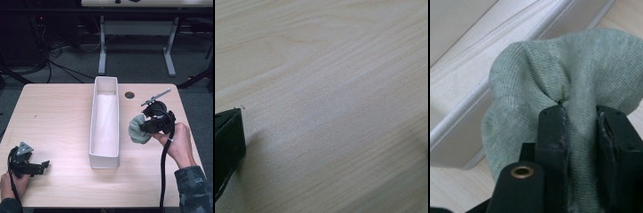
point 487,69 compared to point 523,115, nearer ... point 523,115
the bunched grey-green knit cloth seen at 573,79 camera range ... 11.3 cm
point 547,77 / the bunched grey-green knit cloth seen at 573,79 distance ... 1.4 cm
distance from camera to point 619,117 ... 9.3 cm
